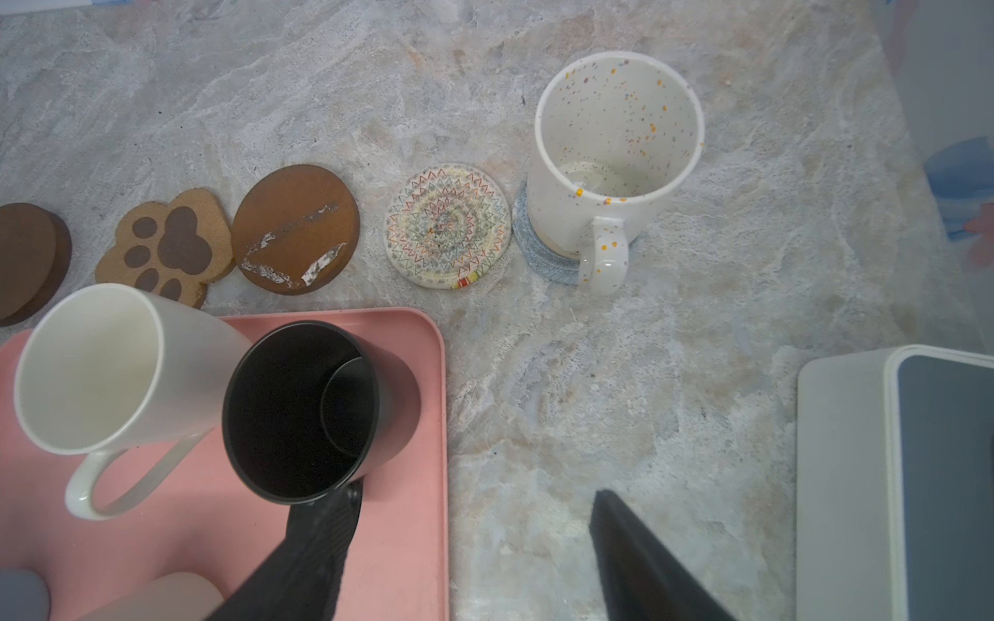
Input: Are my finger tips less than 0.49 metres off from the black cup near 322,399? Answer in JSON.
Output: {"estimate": true}
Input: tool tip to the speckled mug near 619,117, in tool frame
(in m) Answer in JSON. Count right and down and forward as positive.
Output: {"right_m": 0.096, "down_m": -0.092, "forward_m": 0.205}
